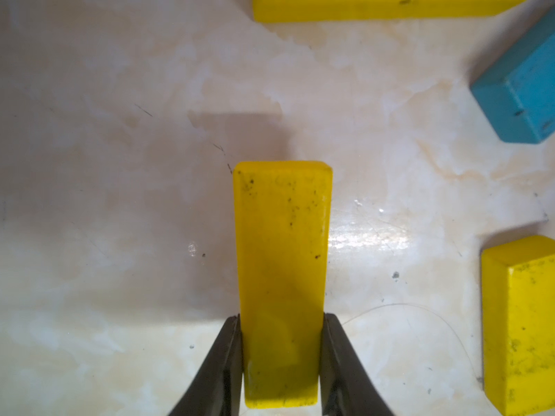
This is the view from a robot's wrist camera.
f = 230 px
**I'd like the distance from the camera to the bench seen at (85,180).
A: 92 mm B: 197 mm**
A: 92 mm

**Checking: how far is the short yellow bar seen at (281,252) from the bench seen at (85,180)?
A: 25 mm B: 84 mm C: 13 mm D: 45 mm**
B: 84 mm

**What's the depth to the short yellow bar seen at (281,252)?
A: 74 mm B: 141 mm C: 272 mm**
A: 74 mm

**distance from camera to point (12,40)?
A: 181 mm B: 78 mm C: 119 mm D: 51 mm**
B: 78 mm

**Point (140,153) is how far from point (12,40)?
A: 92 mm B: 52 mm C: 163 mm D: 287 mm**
B: 52 mm

